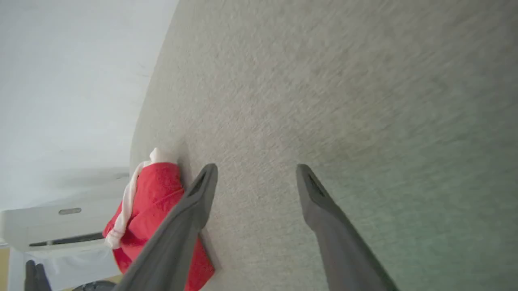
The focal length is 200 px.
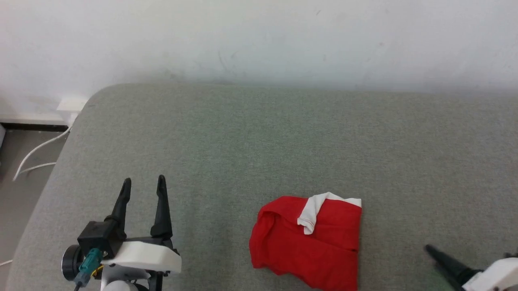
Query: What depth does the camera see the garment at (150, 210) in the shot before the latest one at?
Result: about 0.196 m
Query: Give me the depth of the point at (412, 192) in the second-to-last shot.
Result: about 0.078 m
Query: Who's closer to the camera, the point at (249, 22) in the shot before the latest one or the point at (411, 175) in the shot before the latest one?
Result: the point at (411, 175) in the shot before the latest one
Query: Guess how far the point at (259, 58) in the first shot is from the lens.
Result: about 0.135 m
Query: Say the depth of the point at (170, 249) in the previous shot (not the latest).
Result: about 0.063 m
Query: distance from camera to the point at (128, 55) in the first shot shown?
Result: about 0.530 m
